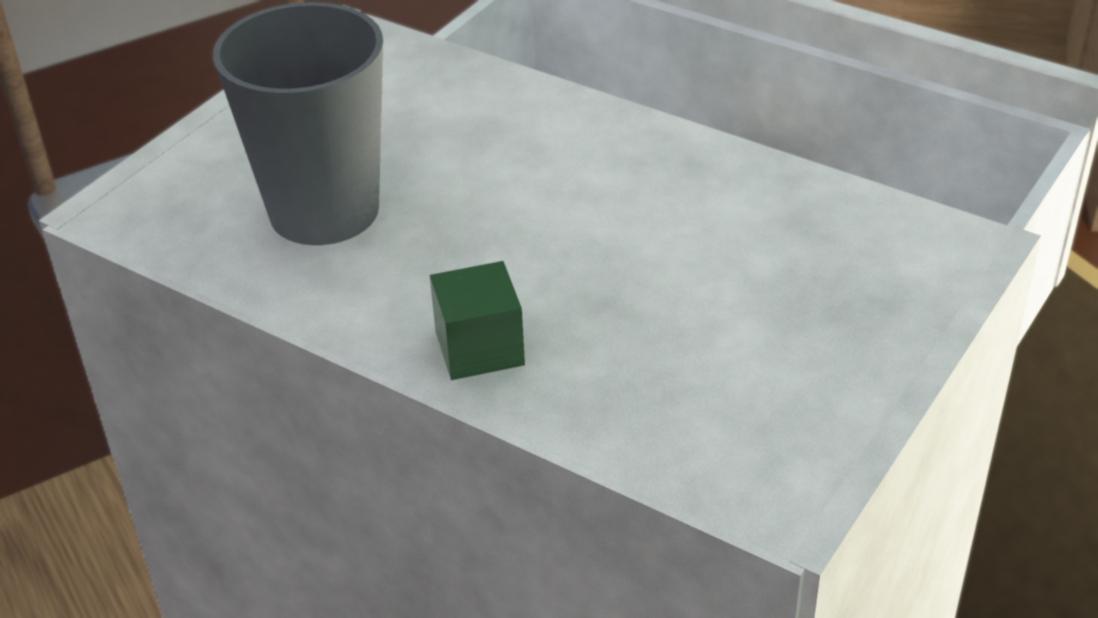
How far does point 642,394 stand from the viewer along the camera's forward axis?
630 millimetres

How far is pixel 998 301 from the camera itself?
666 mm

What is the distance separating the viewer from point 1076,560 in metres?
1.573

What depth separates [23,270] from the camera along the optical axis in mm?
2655

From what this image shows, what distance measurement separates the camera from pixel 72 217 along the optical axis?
0.729m

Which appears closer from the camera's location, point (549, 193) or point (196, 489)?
point (549, 193)

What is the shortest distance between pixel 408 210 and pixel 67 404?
5.977ft

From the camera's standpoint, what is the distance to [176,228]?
2.366 ft

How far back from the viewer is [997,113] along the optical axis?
84.5 cm

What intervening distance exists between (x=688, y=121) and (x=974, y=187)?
20.4 centimetres

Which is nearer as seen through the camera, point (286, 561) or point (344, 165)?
point (344, 165)

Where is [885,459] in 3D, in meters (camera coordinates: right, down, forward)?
(0.129, 0.058, 0.598)

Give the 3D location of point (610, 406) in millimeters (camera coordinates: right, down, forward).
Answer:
(25, 39, 625)

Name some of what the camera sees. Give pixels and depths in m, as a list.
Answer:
- cup [308,127]: 0.656 m

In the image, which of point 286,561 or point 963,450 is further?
point 286,561

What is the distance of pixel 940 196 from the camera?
898 millimetres

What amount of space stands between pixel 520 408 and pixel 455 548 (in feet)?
0.295

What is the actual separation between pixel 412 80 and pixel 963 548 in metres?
0.380
